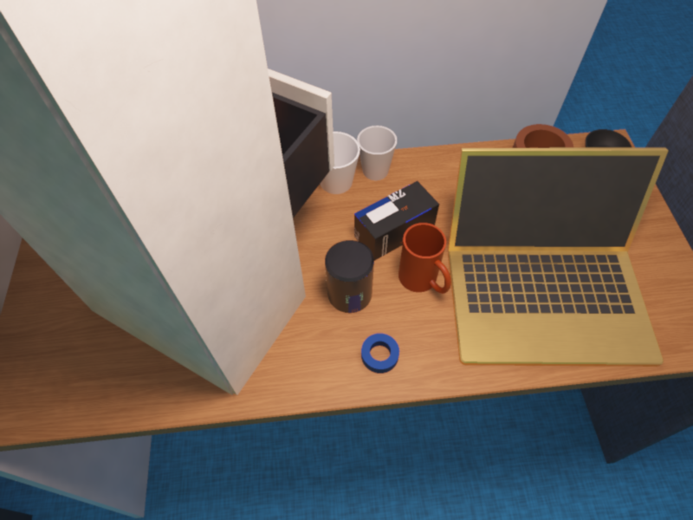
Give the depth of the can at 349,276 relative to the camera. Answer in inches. 29.6
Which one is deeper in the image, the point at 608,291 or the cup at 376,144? cup at 376,144
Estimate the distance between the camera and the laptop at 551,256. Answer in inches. 34.7
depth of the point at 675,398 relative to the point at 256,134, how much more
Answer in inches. 23.4
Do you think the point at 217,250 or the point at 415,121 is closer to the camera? point at 217,250
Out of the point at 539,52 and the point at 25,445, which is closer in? point at 25,445
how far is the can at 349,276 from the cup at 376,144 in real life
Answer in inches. 13.4
